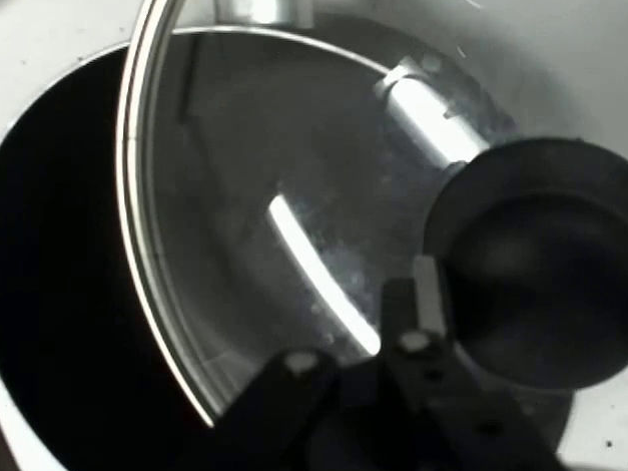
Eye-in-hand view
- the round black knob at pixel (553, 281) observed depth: 15 centimetres
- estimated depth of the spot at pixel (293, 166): 23 centimetres
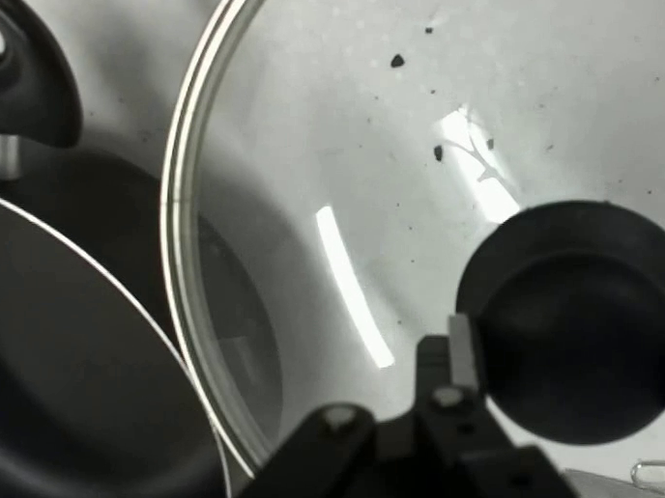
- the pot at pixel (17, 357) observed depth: 42 centimetres
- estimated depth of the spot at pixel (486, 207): 32 centimetres
